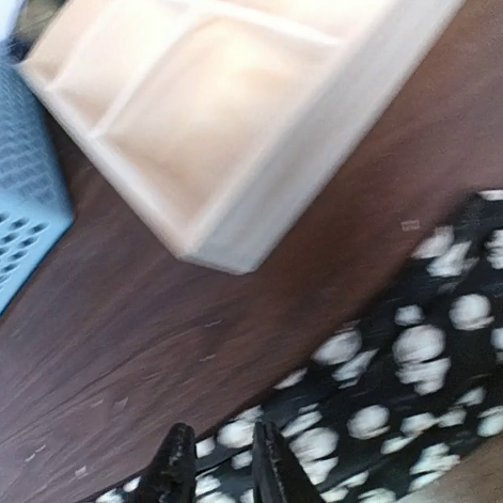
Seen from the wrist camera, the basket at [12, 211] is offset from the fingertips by thirteen centimetres left.
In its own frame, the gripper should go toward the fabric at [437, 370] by seven centimetres right and one centimetre up.
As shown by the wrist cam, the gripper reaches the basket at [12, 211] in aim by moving up.
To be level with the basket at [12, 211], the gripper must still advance twelve centimetres.
